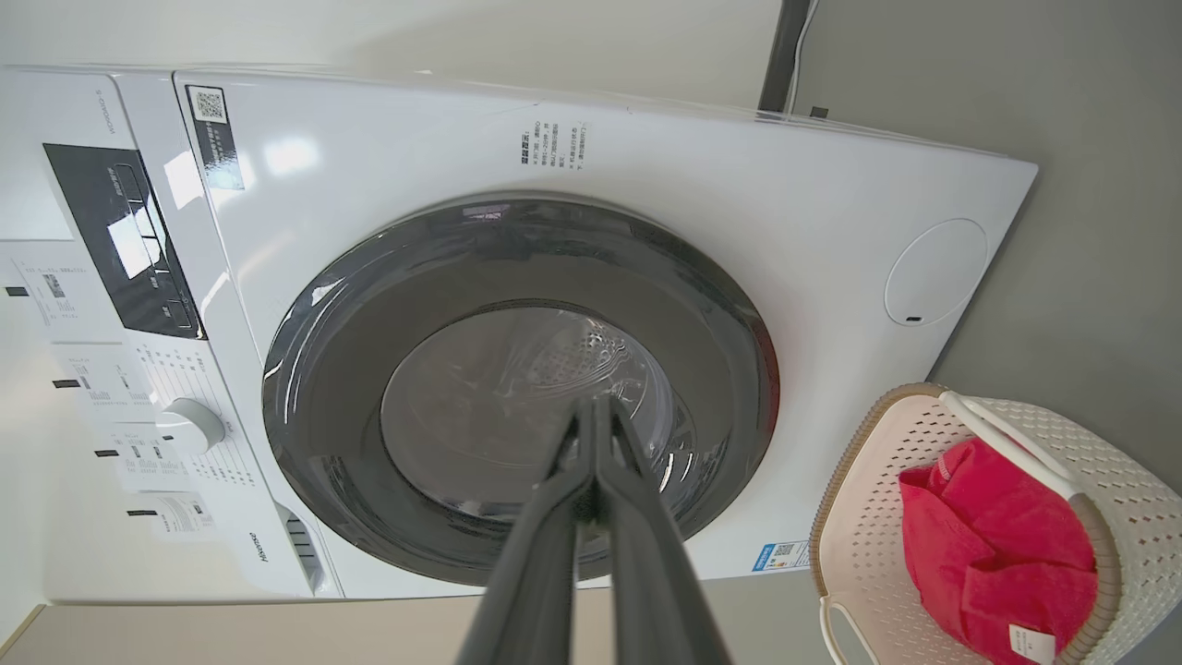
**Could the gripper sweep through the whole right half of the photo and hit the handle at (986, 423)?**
yes

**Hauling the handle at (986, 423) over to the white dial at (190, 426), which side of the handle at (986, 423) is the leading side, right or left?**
left

